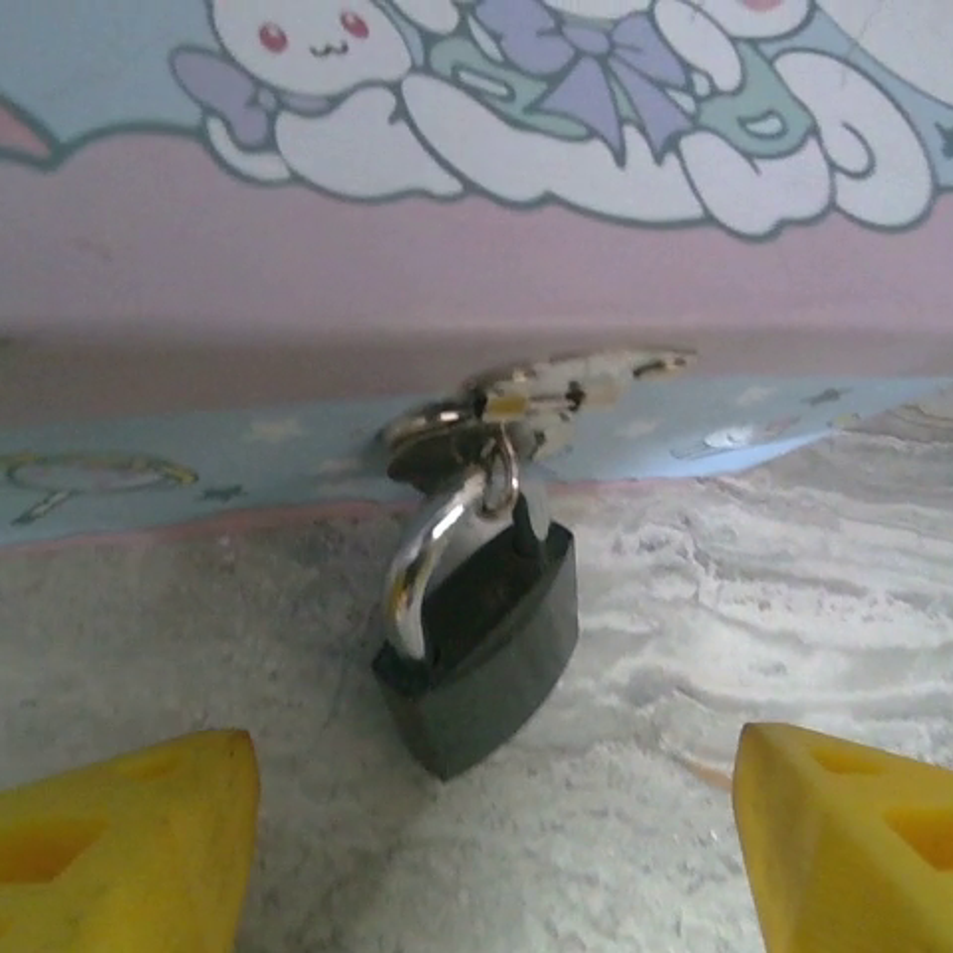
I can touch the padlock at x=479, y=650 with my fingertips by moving 0 centimeters left, 1 centimeter up and 1 centimeter forward.
